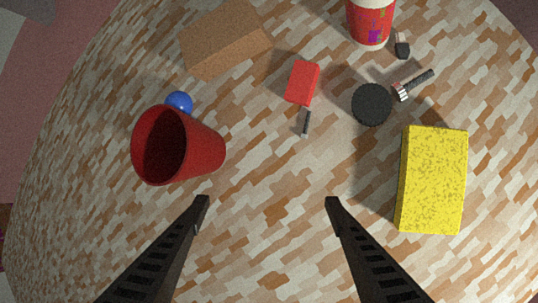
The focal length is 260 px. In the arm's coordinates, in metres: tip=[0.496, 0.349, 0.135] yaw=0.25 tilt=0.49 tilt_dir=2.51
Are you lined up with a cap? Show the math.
Cap: pixel (371, 104)
Where the gripper would land: (312, 184)
Offset right in the image ≈ 0.071 m
Offset up in the image ≈ 0.088 m
Image right, in the arm's axes = (cos(yaw), sin(yaw)) = (cos(0.25), sin(0.25)) = (0.969, 0.247)
Image up, in the arm's axes = (-sin(yaw), cos(yaw)) = (-0.247, 0.969)
Move = offset right × image right + offset up × image up = 0.071 × (0.969, 0.247) + 0.088 × (-0.247, 0.969) = (0.047, 0.103) m
New position = tip + move = (0.496, 0.349) + (0.047, 0.103) = (0.543, 0.452) m
Distance to move = √(0.047² + 0.103²) = 0.113 m
Lined up (within 0.02 m)? 0.113 ≥ 0.02, so no
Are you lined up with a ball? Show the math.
Ball: pixel (180, 101)
Where the gripper would land: (312, 184)
Offset right in the image ≈ -0.170 m
Offset up in the image ≈ 0.107 m
Image right, in the arm's axes = (cos(yaw), sin(yaw)) = (cos(0.25), sin(0.25)) = (0.969, 0.247)
Image up, in the arm's axes = (-sin(yaw), cos(yaw)) = (-0.247, 0.969)
Move = offset right × image right + offset up × image up = -0.170 × (0.969, 0.247) + 0.107 × (-0.247, 0.969) = (-0.191, 0.062) m
New position = tip + move = (0.496, 0.349) + (-0.191, 0.062) = (0.305, 0.411) m
Distance to move = √((-0.191)² + 0.062²) = 0.201 m
Lined up (within 0.02 m)? 0.201 ≥ 0.02, so no
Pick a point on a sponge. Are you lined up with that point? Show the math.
Sponge: pixel (431, 179)
Where the gripper would land: (312, 184)
Offset right in the image ≈ 0.133 m
Offset up in the image ≈ 0.007 m
Image right, in the arm's axes = (cos(yaw), sin(yaw)) = (cos(0.25), sin(0.25)) = (0.969, 0.247)
Image up, in the arm's axes = (-sin(yaw), cos(yaw)) = (-0.247, 0.969)
Move = offset right × image right + offset up × image up = 0.133 × (0.969, 0.247) + 0.007 × (-0.247, 0.969) = (0.127, 0.040) m
New position = tip + move = (0.496, 0.349) + (0.127, 0.040) = (0.623, 0.389) m
Distance to move = √(0.127² + 0.040²) = 0.133 m
Lined up (within 0.02 m)? 0.133 ≥ 0.02, so no
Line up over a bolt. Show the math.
Bolt: pixel (306, 125)
Where the gripper would land: (312, 184)
Offset right in the image ≈ -0.006 m
Offset up in the image ≈ 0.070 m
Image right, in the arm's axes = (cos(yaw), sin(yaw)) = (cos(0.25), sin(0.25)) = (0.969, 0.247)
Image up, in the arm's axes = (-sin(yaw), cos(yaw)) = (-0.247, 0.969)
Move = offset right × image right + offset up × image up = -0.006 × (0.969, 0.247) + 0.070 × (-0.247, 0.969) = (-0.023, 0.066) m
New position = tip + move = (0.496, 0.349) + (-0.023, 0.066) = (0.473, 0.415) m
Distance to move = √((-0.023)² + 0.066²) = 0.070 m
Lined up before the move (within 0.02 m)? 0.070 ≥ 0.02, so no
